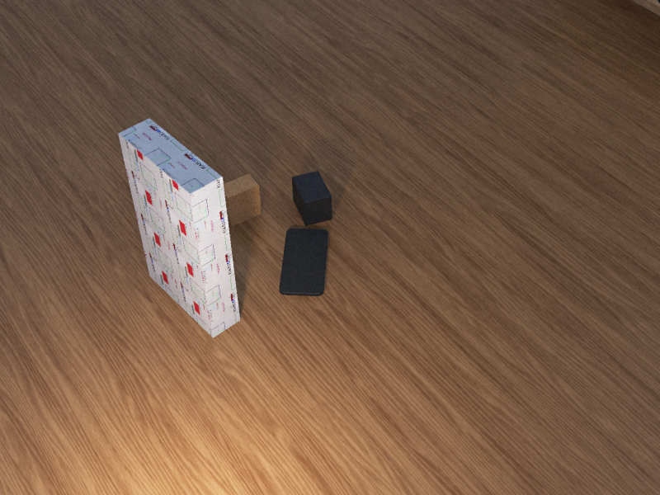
(1) The spot at pixel (x=482, y=138) and the spot at pixel (x=213, y=330): which of them is farther from the lens?
Solution: The spot at pixel (x=482, y=138)
(2) Please tell me the depth of the phone at pixel (x=304, y=262) as seen from the camera.
Solution: 5.2 ft
(3) How far apart are the box at pixel (x=242, y=200) and the phone at pixel (x=304, y=262) in real space, point to point?
Solution: 0.6 ft
(4) Estimate the camera's range to the box at pixel (x=242, y=200).
Solution: 5.4 ft
(5) Tell me the distance from the viewpoint to the spot at pixel (x=225, y=241).
Solution: 4.5 ft
(6) What's the range from the camera to the spot at pixel (x=232, y=280)?
Solution: 4.7 ft
(7) Of the spot at pixel (x=313, y=241) and the spot at pixel (x=626, y=53), which is a longer way from the camera?
Solution: The spot at pixel (x=626, y=53)
(8) Check whether the distance from the camera to the spot at pixel (x=534, y=493) exceeds 3 ft. Return a boolean.
Solution: True
